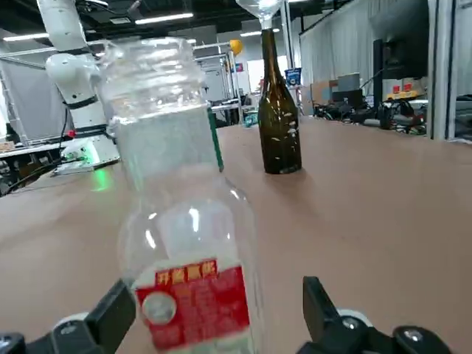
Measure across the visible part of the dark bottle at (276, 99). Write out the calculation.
Physical size ≈ 29.3 cm
Edges: (270, 29), (283, 172)
Apparent size = √((283 - 270)² + (172 - 29)²) = 144 px
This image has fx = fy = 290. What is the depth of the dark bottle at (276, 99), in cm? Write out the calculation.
Depth = focal length × physical size / apparent size = 290 × 29.3 / 144 = 59.0 cm
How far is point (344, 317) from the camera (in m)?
0.099
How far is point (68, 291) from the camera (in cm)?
31.3
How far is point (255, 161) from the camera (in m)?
0.780
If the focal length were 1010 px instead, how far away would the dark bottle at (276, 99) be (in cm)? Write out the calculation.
Depth = focal length × physical size / apparent size = 1010 × 29.3 / 144 = 205.5 cm
